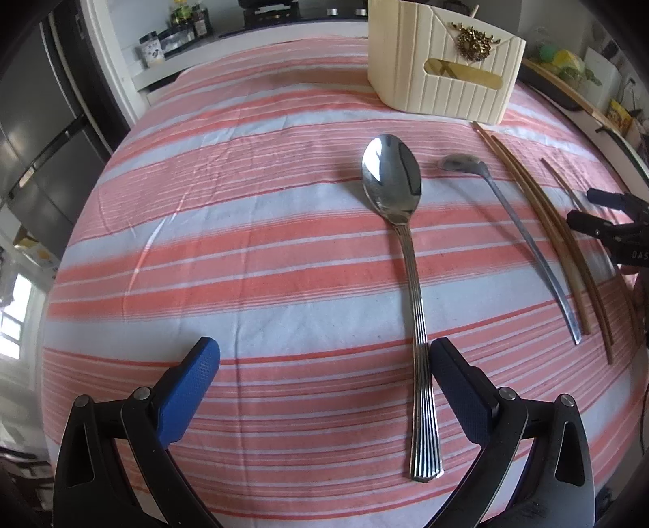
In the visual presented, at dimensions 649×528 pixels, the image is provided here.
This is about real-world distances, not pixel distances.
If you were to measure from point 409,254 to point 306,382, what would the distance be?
0.085m

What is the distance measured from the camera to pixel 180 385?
72 millimetres

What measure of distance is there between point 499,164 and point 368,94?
0.527 ft

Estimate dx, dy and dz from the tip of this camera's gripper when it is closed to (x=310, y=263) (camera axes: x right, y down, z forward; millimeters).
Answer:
(-6, -38, 2)

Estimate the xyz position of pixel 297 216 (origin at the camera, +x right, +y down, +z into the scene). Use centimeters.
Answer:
(-1.5, -3.2, 14.9)

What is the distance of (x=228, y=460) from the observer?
0.085m

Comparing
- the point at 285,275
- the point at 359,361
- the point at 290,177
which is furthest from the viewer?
the point at 290,177

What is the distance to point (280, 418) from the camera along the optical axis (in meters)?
0.096

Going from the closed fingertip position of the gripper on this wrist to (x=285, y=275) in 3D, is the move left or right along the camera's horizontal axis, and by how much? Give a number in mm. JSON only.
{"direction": "left", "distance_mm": 19}

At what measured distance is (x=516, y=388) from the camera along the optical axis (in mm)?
91

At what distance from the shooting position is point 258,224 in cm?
14.7

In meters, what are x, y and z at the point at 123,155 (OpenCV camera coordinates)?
(-0.256, -0.146, 0.221)

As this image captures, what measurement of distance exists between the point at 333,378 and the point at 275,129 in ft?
0.669

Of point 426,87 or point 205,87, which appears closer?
point 426,87

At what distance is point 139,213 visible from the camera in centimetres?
16.4

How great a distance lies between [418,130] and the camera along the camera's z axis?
0.627ft

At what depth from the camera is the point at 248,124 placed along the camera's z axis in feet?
0.682

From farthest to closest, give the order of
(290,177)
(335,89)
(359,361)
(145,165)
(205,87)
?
(205,87)
(335,89)
(145,165)
(290,177)
(359,361)

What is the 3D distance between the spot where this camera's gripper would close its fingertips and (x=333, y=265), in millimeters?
37

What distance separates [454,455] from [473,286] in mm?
90

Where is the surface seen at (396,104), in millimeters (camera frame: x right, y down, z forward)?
(76, -168, 208)

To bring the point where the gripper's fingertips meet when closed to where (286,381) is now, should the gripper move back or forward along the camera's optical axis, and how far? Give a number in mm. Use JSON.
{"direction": "back", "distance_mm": 26}

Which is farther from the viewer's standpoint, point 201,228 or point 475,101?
point 475,101

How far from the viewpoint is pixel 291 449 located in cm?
8.9

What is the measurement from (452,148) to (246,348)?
216mm

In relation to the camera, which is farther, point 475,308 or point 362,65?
point 362,65

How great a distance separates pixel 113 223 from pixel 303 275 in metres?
0.185
